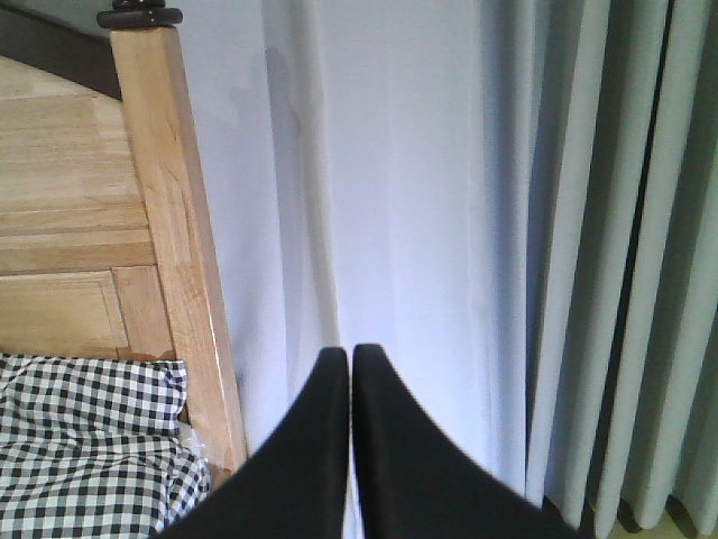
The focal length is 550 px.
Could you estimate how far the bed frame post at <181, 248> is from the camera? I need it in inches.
28.4

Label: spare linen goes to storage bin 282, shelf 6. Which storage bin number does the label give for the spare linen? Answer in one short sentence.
The spare linen goes to storage bin 282.

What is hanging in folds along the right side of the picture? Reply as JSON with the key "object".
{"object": "curtain"}

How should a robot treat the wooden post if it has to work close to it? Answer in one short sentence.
Move slowly around it and avoid knocking or scraping the wood.

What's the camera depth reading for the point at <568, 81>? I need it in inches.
32.2

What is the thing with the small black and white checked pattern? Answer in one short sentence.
It is a piece of checked fabric that looks like bedding.

